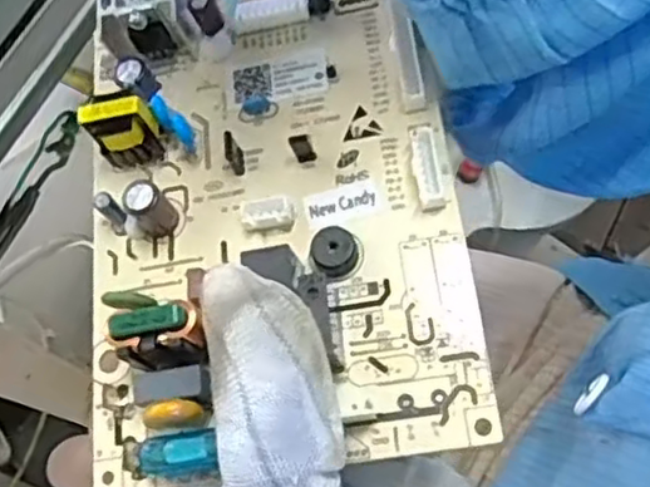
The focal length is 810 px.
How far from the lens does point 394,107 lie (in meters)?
0.221

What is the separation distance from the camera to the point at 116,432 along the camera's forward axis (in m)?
0.205

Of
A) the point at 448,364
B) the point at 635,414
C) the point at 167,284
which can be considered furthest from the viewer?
the point at 635,414

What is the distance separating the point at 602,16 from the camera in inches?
6.93

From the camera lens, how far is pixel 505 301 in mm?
489

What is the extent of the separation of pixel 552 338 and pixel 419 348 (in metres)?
0.306

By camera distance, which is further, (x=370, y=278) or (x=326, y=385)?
(x=370, y=278)

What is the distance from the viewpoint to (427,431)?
7.50 inches

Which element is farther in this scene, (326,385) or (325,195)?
(325,195)

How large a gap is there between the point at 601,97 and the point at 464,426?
0.086 metres

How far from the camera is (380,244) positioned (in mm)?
208

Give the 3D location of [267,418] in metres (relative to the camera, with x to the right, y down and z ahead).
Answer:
(-0.012, 0.036, 0.169)

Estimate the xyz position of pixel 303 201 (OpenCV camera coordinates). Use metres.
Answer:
(-0.006, -0.011, 0.217)

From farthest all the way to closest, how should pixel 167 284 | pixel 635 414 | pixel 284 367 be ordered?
pixel 635 414 → pixel 167 284 → pixel 284 367

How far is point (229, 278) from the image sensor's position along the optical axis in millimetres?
173

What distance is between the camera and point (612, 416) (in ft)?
1.006

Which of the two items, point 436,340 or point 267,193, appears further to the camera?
point 267,193

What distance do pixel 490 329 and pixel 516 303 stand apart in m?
0.025

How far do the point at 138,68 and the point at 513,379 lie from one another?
0.321 meters

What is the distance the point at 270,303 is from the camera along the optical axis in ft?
0.570

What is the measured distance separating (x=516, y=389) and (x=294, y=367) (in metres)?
0.326

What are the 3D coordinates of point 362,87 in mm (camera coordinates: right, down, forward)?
(10, -44, 226)

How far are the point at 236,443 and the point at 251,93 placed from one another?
0.105 metres
